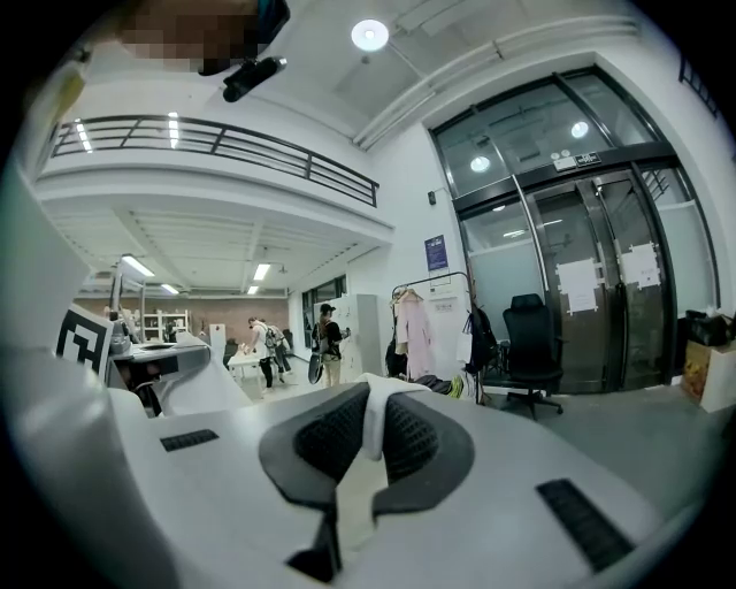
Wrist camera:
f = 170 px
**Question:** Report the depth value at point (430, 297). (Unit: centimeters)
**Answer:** I'd say 235.1 centimeters.

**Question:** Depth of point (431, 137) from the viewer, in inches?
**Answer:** It's 98.5 inches away.

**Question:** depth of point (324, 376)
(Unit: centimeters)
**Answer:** 268.5 centimeters.

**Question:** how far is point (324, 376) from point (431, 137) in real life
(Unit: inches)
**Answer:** 185.3 inches or so.

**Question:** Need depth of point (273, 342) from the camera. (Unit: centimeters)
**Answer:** 369.2 centimeters from the camera.

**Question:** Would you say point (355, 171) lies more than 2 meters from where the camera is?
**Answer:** Yes.

